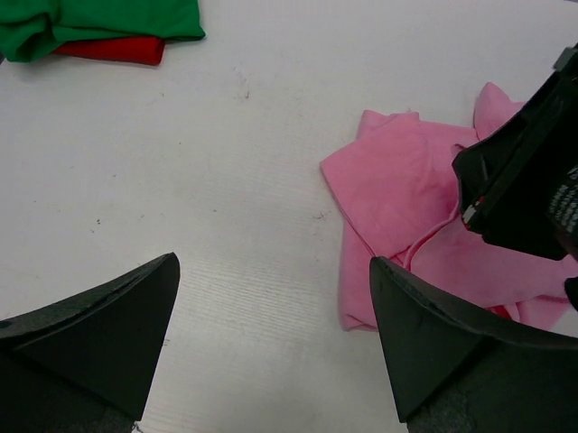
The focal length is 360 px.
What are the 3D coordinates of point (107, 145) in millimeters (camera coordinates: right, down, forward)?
(-192, -80, 378)

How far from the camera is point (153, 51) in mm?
404

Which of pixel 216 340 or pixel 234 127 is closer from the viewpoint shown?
pixel 216 340

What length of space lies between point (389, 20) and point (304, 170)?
0.257 m

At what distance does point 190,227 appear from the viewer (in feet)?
1.151

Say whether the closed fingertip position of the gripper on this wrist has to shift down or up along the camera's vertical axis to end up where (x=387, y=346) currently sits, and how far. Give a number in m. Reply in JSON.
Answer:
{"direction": "down", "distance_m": 0.027}

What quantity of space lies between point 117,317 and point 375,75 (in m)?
0.421

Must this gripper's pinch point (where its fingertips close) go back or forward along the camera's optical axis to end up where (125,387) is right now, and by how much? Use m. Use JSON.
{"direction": "back", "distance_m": 0.048}

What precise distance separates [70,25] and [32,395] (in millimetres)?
434

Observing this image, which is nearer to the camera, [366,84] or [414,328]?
[414,328]

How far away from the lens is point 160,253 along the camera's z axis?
1.116 ft

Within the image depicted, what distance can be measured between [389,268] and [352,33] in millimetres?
420

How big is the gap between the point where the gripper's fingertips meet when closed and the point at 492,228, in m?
0.115

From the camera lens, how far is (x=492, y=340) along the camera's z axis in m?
0.063

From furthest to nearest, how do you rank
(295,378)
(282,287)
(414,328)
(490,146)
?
(282,287)
(295,378)
(490,146)
(414,328)

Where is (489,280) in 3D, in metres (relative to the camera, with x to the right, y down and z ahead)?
(0.198, 0.059, 0.345)

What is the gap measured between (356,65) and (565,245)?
350 mm

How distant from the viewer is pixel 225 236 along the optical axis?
1.146 ft

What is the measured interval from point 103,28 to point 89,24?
0.013 meters

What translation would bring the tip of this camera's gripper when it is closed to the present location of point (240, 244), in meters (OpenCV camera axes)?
(-0.040, 0.006, 0.198)

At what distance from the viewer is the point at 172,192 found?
1.190 ft

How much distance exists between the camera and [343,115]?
40.8 centimetres

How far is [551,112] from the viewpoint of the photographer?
14.9cm

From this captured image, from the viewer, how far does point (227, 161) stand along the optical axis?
1.242 ft

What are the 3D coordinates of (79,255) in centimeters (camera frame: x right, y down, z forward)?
(-19.7, 3.3, 33.5)

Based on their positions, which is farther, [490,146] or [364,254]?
[364,254]

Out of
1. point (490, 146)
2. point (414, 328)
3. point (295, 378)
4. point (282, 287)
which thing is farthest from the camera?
point (282, 287)
